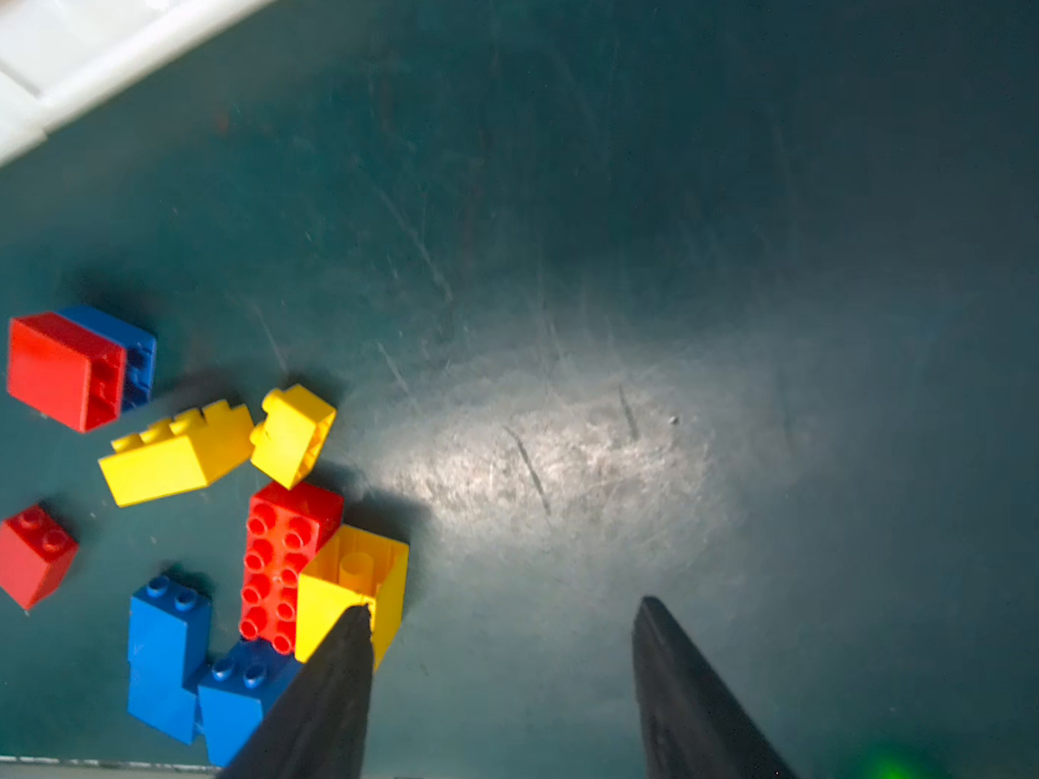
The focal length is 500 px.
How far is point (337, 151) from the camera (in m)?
0.178
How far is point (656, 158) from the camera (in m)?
0.155
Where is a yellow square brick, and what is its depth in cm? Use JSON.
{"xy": [358, 566], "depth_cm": 19.4}
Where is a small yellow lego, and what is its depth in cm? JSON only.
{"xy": [189, 449], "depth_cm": 18.7}
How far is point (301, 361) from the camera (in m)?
0.202
